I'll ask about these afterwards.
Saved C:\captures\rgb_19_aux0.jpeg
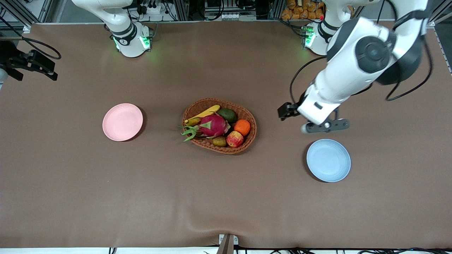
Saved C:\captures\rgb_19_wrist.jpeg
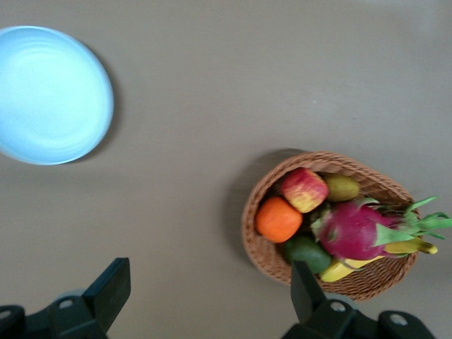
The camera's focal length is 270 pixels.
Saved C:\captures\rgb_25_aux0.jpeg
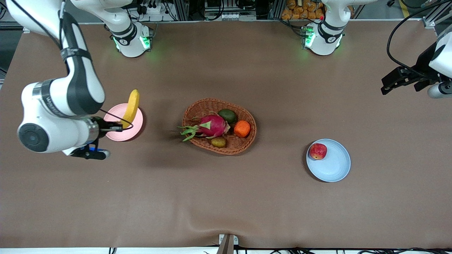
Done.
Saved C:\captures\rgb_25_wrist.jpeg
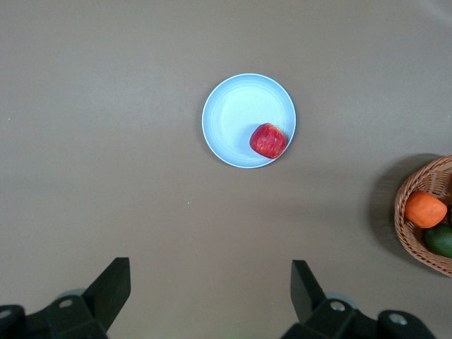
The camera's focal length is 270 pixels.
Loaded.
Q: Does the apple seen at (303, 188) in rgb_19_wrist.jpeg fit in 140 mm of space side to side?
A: yep
